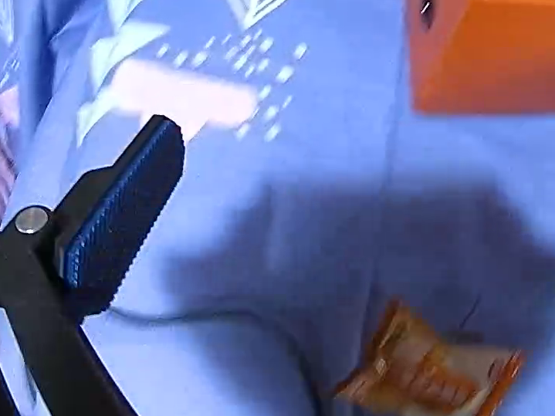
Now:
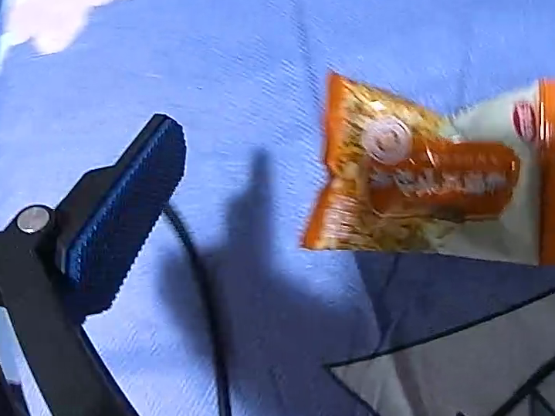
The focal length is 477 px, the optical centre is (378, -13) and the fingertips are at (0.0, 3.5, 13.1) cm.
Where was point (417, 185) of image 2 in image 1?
[413, 382]
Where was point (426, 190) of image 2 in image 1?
[417, 386]
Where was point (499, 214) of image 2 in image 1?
[450, 413]
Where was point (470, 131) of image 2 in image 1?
[459, 365]
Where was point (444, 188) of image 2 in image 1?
[428, 389]
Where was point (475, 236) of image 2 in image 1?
out of view
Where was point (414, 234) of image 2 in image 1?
[398, 407]
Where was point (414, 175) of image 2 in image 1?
[414, 376]
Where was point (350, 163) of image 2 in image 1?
[381, 360]
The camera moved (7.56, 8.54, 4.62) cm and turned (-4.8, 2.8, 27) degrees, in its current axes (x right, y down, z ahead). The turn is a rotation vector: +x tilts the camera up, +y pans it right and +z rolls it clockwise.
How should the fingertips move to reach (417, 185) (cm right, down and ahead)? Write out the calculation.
Same point in image 1: (413, 382)
Lens distortion: too large to triangulate
Depth ≈ 13.1 cm
Right of the camera ≈ 1.1 cm
Down from the camera ≈ 5.8 cm
Offset = (right, down, depth) - fingertips = (1.1, 5.8, 13.1) - (0.0, 3.5, 13.1) = (1.1, 2.3, 0.0) cm
Would the fingertips close on that exact spot? no
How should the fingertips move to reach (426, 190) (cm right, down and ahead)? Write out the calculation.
Same point in image 1: (417, 386)
Lens distortion: too large to triangulate
Depth ≈ 13.0 cm
Right of the camera ≈ 1.4 cm
Down from the camera ≈ 5.9 cm
Offset = (right, down, depth) - fingertips = (1.4, 5.9, 13.0) - (0.0, 3.5, 13.1) = (1.4, 2.4, -0.1) cm
Would the fingertips close on that exact spot? no
